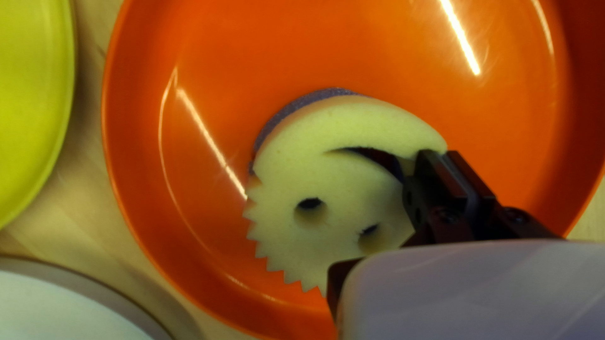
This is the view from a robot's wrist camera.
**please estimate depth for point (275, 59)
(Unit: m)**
I'd say 0.164 metres.

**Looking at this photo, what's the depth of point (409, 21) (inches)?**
That's 6.3 inches.

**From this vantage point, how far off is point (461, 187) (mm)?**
About 121 millimetres from the camera.

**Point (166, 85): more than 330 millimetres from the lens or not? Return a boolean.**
false

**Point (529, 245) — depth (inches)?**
Around 3.1 inches.

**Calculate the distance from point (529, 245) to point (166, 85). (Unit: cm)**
Roughly 16.0 centimetres.

